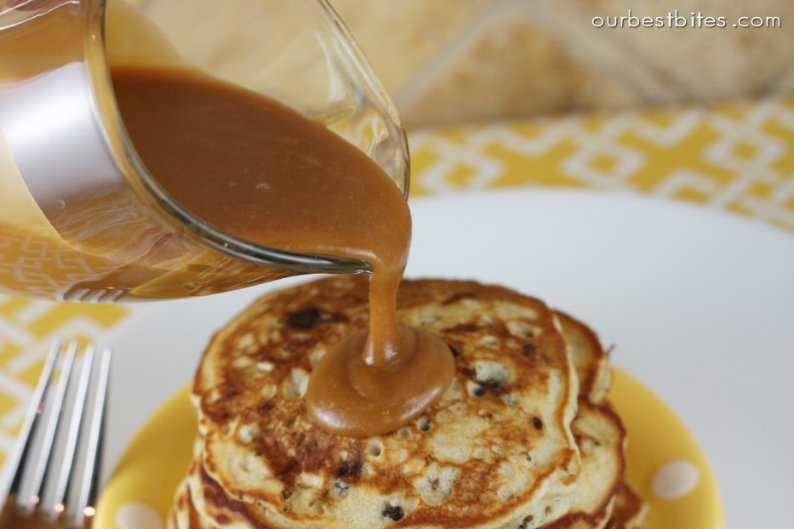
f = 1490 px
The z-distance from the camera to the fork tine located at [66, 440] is 37.2 cm.
